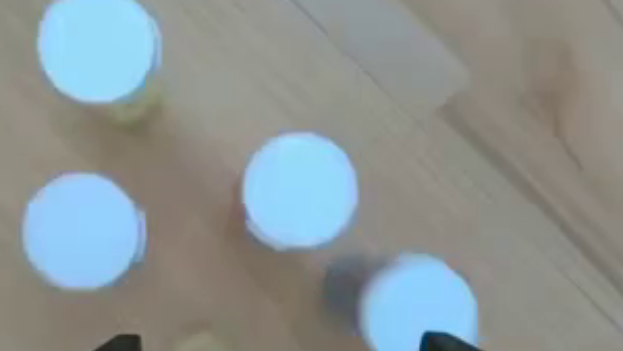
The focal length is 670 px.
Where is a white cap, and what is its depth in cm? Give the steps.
Pixel: (84, 227)
Edges: (37, 271), (124, 193)
Span in pixels = √((124 - 37)² + (271 - 193)²) = 117 px
Physical span ≈ 2.6 cm
Distance = focal length × physical span / span in pixels = 670 × 2.6 / 117 = 14.9 cm
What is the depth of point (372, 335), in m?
0.159
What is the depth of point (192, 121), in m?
0.216
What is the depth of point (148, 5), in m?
0.215
